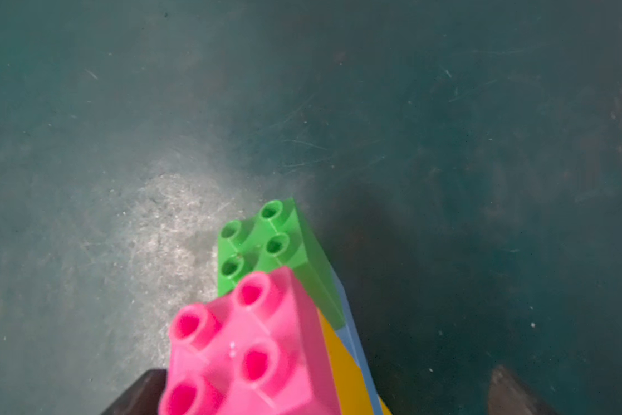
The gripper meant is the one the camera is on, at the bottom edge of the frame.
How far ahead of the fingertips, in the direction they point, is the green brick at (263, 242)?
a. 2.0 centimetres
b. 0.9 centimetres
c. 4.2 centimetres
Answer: c.
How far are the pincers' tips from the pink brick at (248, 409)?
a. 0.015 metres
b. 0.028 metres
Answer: b.
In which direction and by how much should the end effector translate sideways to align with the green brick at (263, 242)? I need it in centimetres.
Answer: 1.9 centimetres to the left
